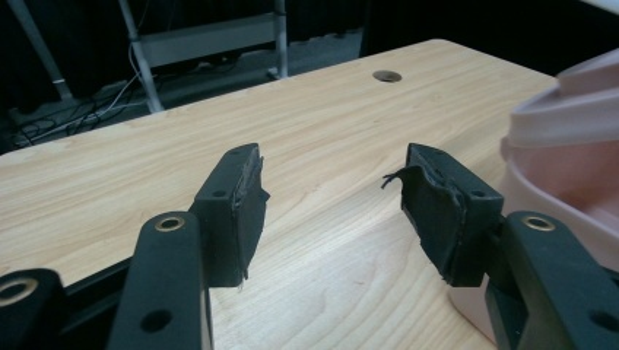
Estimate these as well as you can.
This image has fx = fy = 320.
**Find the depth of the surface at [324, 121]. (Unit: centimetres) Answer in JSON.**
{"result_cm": 43.0}

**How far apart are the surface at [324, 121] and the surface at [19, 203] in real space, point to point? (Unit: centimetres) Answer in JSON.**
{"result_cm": 34.3}

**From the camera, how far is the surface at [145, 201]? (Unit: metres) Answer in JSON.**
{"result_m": 0.312}

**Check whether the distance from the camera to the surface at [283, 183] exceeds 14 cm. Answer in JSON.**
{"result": true}

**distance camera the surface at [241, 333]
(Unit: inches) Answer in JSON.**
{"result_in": 8.7}

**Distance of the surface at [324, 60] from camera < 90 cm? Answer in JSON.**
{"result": false}

